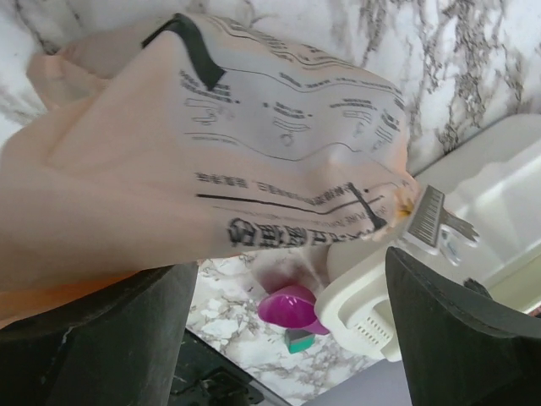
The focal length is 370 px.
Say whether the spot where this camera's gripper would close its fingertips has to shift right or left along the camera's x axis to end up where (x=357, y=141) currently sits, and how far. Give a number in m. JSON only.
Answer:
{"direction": "right", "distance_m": 0.042}

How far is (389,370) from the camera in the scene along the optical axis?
823 millimetres

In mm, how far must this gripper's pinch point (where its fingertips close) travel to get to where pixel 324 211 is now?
29

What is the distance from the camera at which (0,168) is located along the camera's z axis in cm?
10.2

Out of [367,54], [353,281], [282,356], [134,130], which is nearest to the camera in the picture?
[134,130]

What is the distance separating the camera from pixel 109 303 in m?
0.091

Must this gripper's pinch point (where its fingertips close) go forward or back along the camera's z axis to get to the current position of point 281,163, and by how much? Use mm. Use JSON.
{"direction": "forward", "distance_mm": 23}

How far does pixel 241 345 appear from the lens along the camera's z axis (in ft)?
1.785

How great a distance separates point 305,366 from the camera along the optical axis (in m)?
0.687

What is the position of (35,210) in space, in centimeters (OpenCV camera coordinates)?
(-6.1, 0.2, 10.1)

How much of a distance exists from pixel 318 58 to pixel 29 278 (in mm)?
198

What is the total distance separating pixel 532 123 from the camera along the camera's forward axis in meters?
0.363

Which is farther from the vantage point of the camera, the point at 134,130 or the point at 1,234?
the point at 134,130

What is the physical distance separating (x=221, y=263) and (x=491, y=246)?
27.7 centimetres

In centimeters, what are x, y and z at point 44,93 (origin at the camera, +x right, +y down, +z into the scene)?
(-13.6, -6.6, 23.5)

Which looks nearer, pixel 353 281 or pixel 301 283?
pixel 353 281

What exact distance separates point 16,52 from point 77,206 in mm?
173

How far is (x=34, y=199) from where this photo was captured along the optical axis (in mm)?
101

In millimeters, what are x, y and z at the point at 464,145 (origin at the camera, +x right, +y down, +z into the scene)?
(223, -67, 399)

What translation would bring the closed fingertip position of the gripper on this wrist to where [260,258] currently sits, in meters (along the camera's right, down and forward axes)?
(-0.018, 0.043, 0.275)

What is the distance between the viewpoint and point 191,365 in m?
0.527

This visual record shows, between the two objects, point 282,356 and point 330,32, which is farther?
point 282,356

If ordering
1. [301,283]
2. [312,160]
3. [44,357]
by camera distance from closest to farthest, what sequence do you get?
[44,357]
[312,160]
[301,283]

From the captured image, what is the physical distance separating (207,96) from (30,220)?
8.9cm

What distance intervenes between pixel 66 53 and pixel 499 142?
0.390m

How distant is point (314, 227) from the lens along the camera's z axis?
0.495 feet

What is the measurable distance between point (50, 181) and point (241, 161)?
69mm
